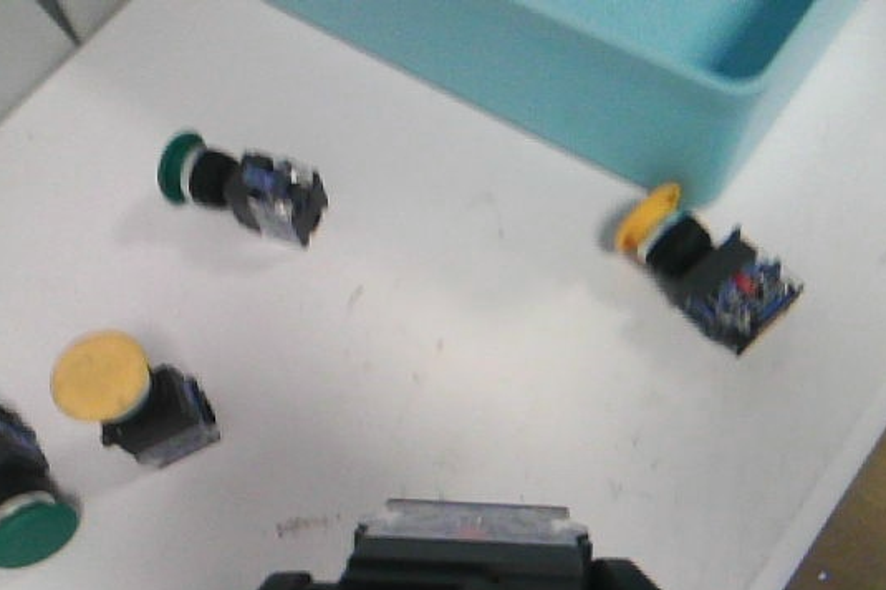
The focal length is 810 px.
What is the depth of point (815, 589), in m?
1.113
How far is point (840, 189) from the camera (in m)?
0.396
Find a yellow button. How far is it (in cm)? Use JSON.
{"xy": [101, 377], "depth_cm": 33.6}
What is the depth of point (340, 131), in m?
0.444
